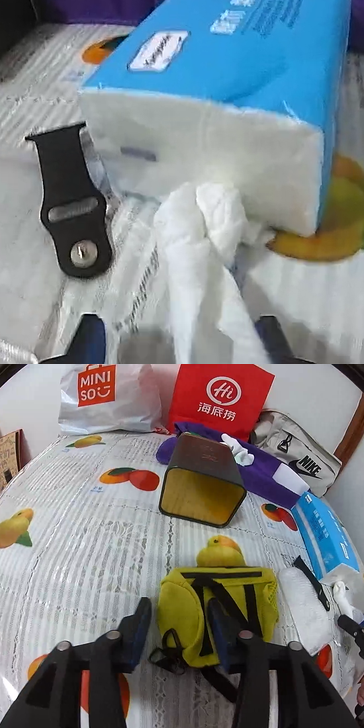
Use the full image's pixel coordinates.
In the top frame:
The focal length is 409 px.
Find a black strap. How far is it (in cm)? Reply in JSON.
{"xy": [72, 203], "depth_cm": 16.8}
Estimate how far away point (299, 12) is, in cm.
15.0
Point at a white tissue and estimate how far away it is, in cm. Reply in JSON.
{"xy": [217, 302], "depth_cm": 11.6}
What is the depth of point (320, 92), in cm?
12.0
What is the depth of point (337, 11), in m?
0.15
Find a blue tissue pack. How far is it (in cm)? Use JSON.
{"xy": [237, 56], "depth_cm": 13.1}
